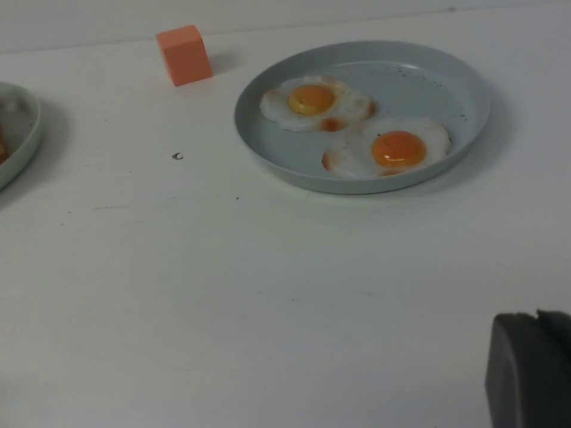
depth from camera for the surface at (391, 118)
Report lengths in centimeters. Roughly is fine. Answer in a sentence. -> The surface at (391, 118) appears at a camera distance of 40 centimeters.
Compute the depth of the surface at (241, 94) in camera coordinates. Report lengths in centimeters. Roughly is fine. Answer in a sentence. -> The distance between the lens and the surface at (241, 94) is 42 centimeters.
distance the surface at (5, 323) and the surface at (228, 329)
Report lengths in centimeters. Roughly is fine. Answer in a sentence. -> The direct distance between the surface at (5, 323) and the surface at (228, 329) works out to 13 centimeters.
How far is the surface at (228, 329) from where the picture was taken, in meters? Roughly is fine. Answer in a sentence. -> Measured from the camera, the surface at (228, 329) is 0.29 meters away.
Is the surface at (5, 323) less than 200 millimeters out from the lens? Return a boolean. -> false
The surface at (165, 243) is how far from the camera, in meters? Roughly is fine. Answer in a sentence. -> Looking through the camera, the surface at (165, 243) is about 0.34 meters away.
